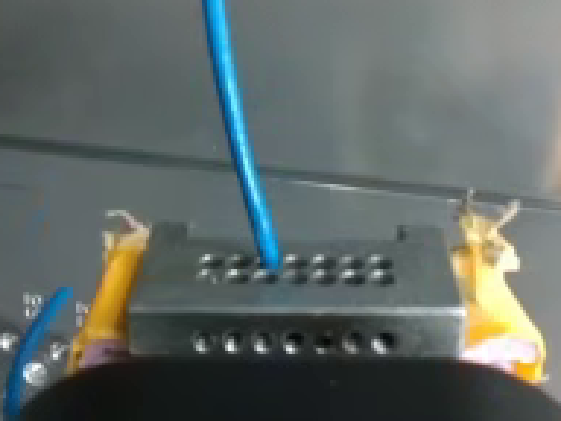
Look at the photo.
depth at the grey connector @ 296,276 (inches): 4.5
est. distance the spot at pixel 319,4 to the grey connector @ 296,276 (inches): 5.6
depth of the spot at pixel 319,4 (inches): 9.5
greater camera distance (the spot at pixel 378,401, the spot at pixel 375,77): spot at pixel 375,77
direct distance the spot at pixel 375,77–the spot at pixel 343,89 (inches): 0.4
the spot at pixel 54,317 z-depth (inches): 11.5
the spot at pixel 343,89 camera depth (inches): 9.5
